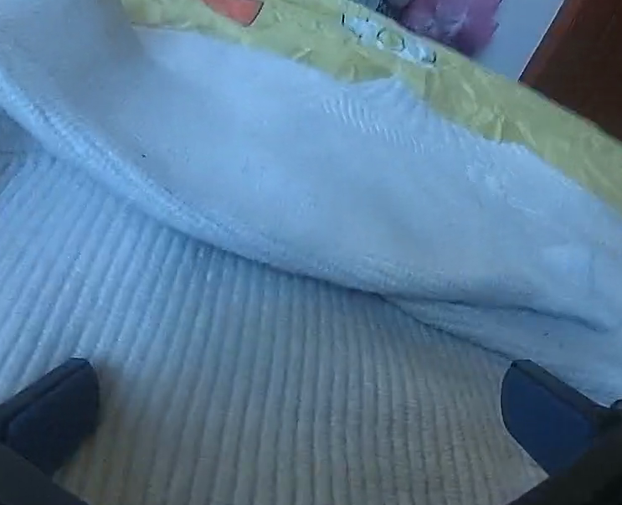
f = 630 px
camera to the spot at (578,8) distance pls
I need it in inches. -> 79.2 in.
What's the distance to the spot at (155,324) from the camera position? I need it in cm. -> 16.2 cm.
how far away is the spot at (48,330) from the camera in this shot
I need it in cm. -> 14.3 cm.
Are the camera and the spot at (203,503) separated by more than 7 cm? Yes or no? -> Yes.
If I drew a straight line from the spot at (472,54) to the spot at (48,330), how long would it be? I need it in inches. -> 88.5 in.
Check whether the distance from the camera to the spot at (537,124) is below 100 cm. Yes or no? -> Yes.
